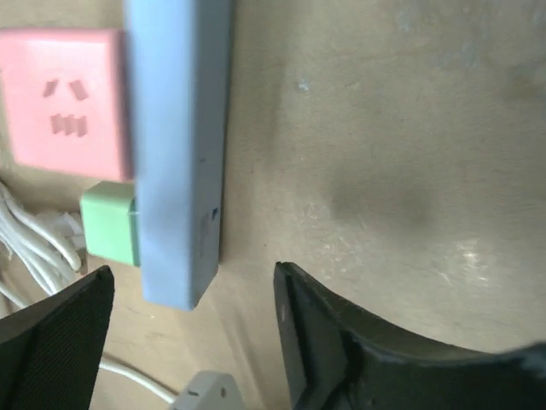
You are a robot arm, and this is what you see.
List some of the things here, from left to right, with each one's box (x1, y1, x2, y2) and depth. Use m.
1. green block: [80, 182, 139, 266]; 0.191 m
2. blue rectangular block: [126, 0, 232, 310]; 0.131 m

